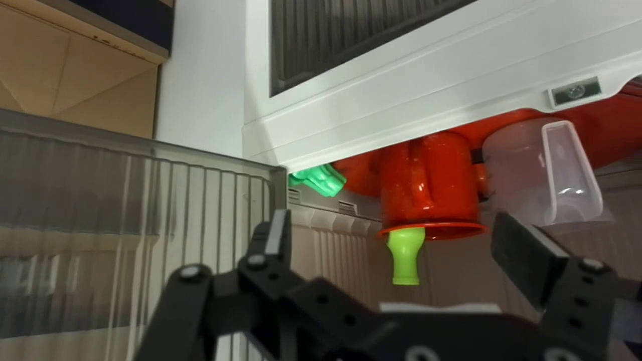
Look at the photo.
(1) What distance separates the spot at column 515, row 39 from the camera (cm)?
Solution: Roughly 19.0 centimeters
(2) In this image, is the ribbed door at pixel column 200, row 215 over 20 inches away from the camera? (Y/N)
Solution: N
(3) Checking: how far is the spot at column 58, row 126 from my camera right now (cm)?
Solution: Roughly 19.4 centimeters
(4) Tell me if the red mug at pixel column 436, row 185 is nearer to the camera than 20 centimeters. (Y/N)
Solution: N
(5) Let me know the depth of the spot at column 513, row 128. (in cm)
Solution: Roughly 28.2 centimeters
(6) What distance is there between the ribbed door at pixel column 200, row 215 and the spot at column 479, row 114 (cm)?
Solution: Roughly 18.1 centimeters
